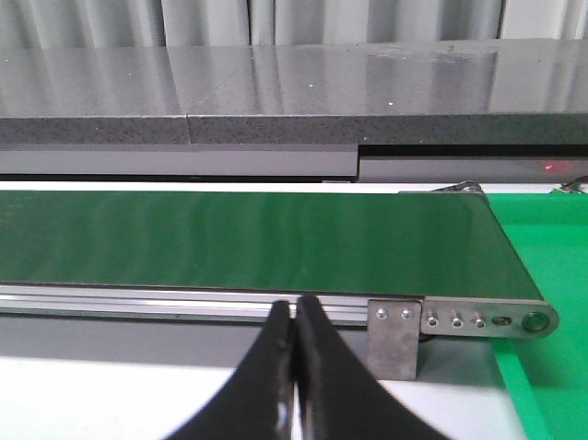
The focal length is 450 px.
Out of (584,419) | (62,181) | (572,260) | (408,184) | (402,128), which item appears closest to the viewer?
(584,419)

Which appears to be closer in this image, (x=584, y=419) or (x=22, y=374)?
(x=584, y=419)

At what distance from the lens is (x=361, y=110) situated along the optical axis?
1.883 ft

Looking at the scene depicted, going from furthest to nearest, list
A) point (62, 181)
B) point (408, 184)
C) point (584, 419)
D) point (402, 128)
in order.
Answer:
point (62, 181) > point (408, 184) > point (402, 128) > point (584, 419)

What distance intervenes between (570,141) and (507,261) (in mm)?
313

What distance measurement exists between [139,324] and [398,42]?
947mm

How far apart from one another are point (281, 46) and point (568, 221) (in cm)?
79.7

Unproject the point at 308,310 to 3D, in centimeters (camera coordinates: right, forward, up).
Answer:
(0.3, 10.4, -2.1)

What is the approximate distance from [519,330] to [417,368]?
0.077 m

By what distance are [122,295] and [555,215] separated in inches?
17.06

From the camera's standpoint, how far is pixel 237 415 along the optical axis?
0.067 meters

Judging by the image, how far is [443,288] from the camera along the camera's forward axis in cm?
29.7

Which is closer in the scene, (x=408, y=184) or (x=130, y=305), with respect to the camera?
(x=130, y=305)

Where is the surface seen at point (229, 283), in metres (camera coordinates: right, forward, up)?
(-0.044, 0.310, -0.044)

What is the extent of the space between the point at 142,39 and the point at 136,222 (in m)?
0.970

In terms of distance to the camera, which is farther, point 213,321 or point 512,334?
point 213,321

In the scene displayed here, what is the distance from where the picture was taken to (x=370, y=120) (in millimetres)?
558

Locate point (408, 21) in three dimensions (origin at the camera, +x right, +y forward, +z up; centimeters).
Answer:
(28.5, 112.6, 49.3)

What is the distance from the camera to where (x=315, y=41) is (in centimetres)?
117.4

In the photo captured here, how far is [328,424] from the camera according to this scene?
0.211ft

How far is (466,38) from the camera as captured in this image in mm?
1120

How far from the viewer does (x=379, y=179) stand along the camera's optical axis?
0.615 meters

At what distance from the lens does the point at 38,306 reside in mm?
324
